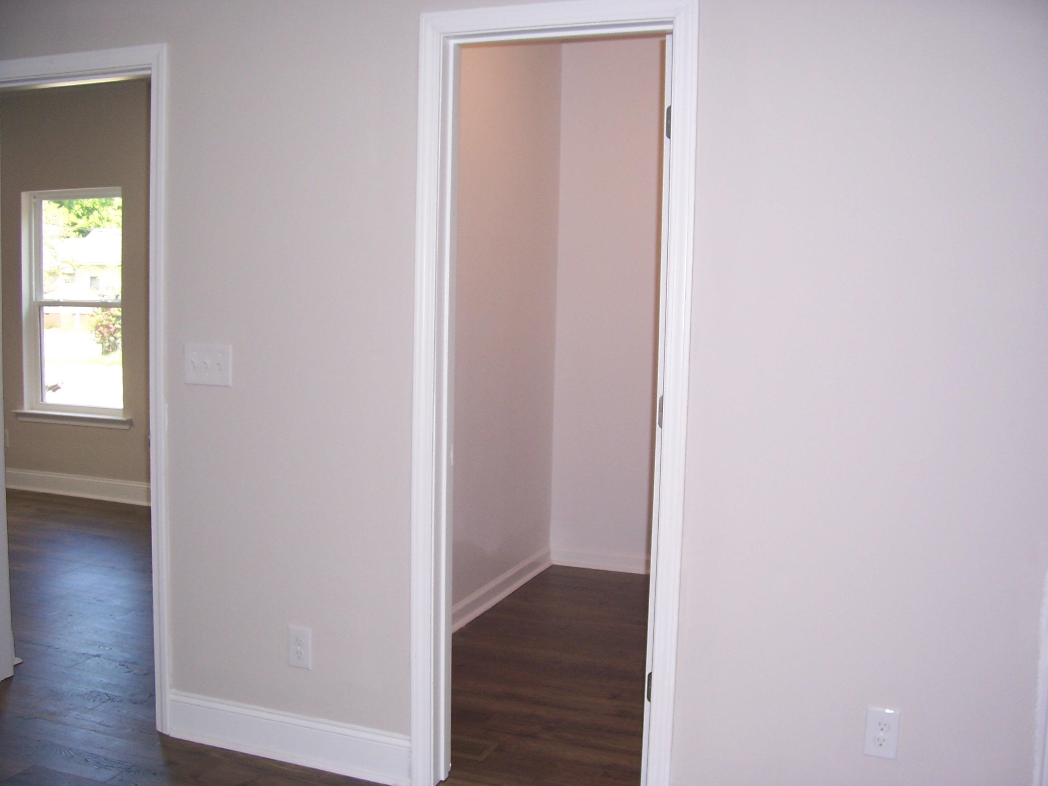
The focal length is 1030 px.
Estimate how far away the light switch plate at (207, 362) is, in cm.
304.3
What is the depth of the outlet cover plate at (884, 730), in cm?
242.6
